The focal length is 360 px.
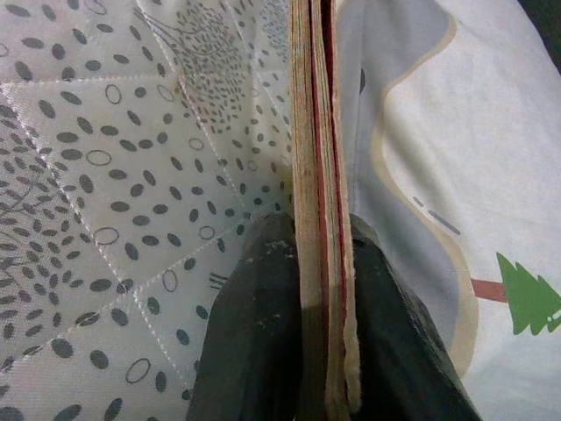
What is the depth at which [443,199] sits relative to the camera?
205 mm

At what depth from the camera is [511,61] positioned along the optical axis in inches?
9.46

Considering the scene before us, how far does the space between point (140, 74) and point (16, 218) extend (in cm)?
9.6

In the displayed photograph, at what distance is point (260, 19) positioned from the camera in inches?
11.45

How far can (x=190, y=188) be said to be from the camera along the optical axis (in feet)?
0.609

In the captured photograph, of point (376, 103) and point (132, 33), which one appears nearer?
point (132, 33)

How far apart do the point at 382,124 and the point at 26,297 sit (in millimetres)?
226

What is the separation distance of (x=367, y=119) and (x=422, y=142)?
5.7 centimetres

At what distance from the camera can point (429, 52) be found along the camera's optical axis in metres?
0.244

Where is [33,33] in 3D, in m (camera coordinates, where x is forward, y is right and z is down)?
(0.151, -0.104, -0.074)

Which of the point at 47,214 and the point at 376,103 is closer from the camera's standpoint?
the point at 47,214

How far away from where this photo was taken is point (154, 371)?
0.142m

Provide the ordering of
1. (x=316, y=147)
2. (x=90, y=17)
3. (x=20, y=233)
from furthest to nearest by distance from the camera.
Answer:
(x=90, y=17), (x=20, y=233), (x=316, y=147)

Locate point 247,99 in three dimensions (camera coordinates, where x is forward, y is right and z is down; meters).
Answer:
(0.247, -0.023, -0.076)

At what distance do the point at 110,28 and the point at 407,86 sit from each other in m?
0.184

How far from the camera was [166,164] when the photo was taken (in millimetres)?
179

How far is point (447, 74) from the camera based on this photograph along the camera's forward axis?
230 millimetres

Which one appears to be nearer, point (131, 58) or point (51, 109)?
point (51, 109)

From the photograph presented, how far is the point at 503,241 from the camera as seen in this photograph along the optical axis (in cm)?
18.5

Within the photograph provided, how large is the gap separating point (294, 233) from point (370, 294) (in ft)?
0.069

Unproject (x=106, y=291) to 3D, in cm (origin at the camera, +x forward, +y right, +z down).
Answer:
(14.0, -6.8, 3.2)

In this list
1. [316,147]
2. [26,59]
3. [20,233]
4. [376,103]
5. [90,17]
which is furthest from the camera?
[376,103]

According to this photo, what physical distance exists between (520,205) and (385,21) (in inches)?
7.12
